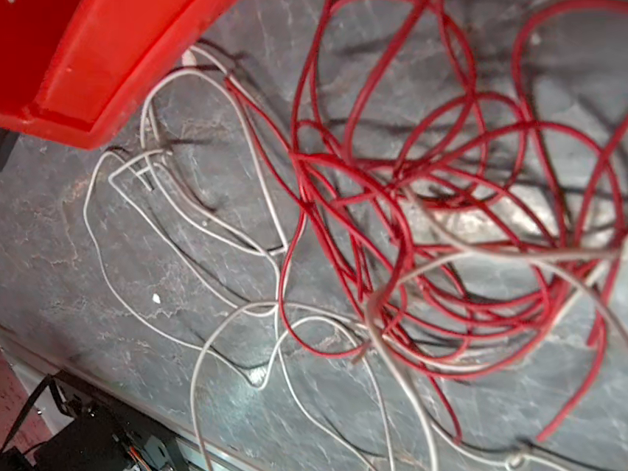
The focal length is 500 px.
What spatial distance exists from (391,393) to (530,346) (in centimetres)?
7.3

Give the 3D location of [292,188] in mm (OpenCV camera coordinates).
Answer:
(-8, -16, 187)

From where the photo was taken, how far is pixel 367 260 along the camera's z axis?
7.02 inches

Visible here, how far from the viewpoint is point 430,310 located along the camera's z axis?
0.170 metres

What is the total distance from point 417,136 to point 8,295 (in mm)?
521

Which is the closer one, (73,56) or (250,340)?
(73,56)

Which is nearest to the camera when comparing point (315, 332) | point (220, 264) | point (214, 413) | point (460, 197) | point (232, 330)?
point (460, 197)

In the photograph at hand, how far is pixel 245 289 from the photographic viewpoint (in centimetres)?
23.9

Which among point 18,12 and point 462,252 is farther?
point 18,12

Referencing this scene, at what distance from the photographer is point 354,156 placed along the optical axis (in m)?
0.161

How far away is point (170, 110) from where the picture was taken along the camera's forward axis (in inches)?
8.32

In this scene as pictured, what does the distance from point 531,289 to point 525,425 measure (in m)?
0.054

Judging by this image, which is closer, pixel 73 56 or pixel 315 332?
pixel 73 56

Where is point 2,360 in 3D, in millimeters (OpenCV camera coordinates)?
(-419, 159, 691)

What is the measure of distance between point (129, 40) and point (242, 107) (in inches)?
1.80

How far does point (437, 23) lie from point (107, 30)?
0.300 ft

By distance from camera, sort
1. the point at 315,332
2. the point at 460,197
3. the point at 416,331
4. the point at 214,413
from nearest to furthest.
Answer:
the point at 460,197 < the point at 416,331 < the point at 315,332 < the point at 214,413

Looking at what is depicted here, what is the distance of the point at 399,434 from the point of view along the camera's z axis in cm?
21.6

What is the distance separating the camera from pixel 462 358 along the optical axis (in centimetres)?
17.2

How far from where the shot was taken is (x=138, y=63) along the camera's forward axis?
15.2 cm

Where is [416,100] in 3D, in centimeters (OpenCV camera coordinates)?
(2.9, -3.5, 13.9)

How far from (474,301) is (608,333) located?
3.9 centimetres

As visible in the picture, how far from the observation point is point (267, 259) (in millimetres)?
217
